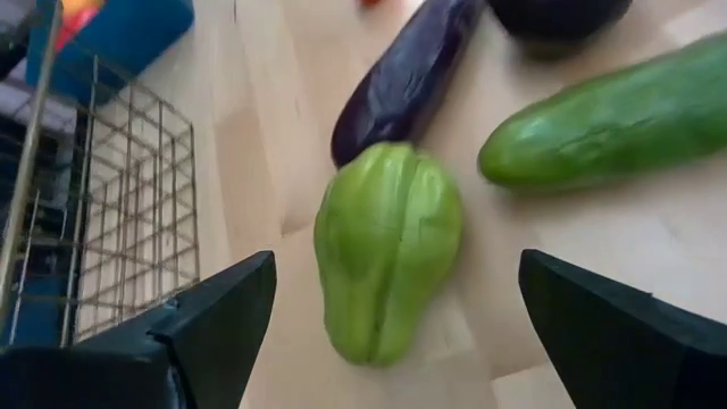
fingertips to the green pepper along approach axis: 43 millimeters.
